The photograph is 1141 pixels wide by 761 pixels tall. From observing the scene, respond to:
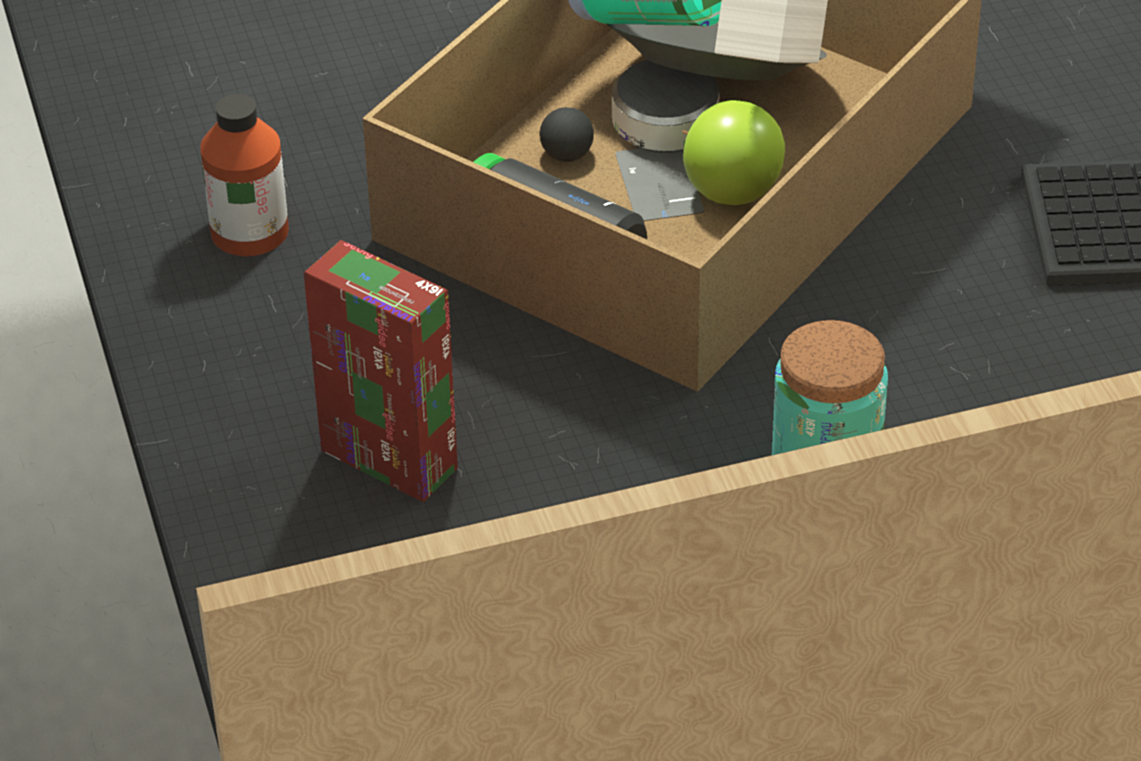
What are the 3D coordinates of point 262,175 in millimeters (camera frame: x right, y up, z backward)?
(-231, 154, -2352)

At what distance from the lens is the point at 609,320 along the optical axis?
2296mm

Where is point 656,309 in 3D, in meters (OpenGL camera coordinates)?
(0.062, 0.051, -2.257)

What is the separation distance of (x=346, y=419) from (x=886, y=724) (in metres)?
0.435

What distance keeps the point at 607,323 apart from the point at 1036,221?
0.352 m

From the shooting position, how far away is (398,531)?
218.7 centimetres

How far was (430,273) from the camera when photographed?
93.81 inches

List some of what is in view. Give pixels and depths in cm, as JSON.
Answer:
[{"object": "card", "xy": [658, 184], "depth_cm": 244.9}, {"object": "box", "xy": [382, 369], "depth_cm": 213.9}]

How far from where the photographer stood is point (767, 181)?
2.397 m

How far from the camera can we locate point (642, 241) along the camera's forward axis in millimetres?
2223

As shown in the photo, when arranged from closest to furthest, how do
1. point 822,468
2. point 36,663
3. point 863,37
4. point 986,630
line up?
point 822,468, point 986,630, point 863,37, point 36,663

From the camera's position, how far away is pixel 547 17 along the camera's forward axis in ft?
8.184

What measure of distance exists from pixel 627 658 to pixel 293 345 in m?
0.482

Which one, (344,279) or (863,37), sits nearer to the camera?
(344,279)

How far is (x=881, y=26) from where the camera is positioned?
2519 millimetres

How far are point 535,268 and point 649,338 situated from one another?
0.338 ft

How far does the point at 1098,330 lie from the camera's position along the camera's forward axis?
7.630 feet

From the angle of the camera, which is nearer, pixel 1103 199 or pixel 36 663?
pixel 1103 199
